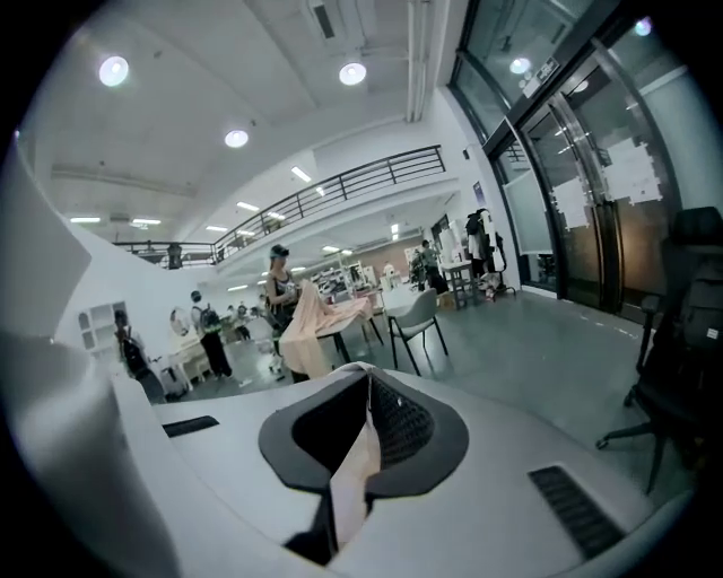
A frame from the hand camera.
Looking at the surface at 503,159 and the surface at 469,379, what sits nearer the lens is the surface at 469,379.
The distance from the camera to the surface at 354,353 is 7.6 feet.
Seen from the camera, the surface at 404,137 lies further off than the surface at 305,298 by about 6.4 feet.
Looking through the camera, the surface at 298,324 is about 4.5 feet away.
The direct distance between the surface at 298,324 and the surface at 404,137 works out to 16.2 feet.
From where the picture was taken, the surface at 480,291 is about 10.3 feet away.
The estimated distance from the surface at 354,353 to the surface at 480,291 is 9.0 feet.
